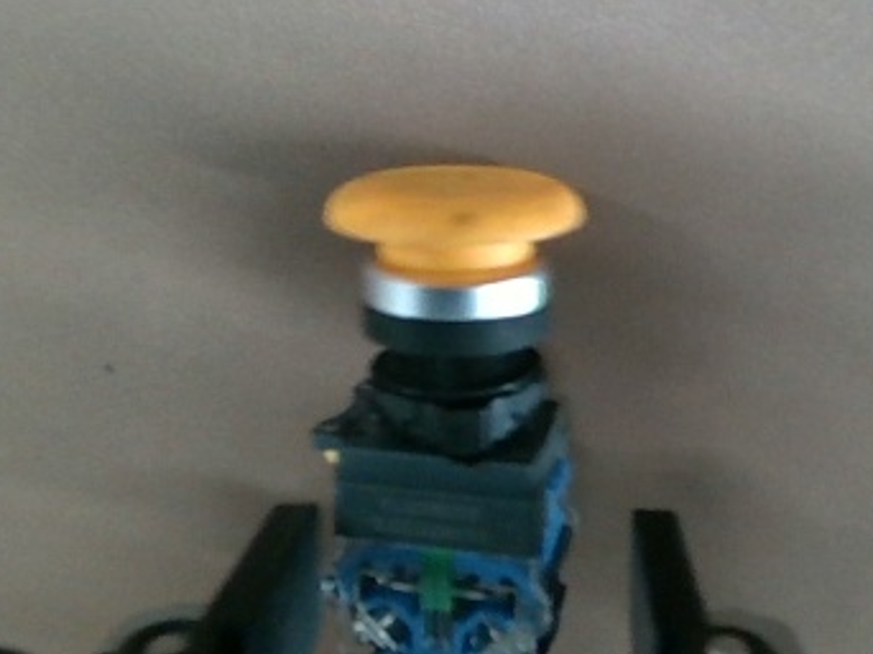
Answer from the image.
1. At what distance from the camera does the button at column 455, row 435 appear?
Depth: 14.7 cm.
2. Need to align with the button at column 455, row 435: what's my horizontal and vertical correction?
You'd go 0.3 cm to the left and 2.7 cm up.
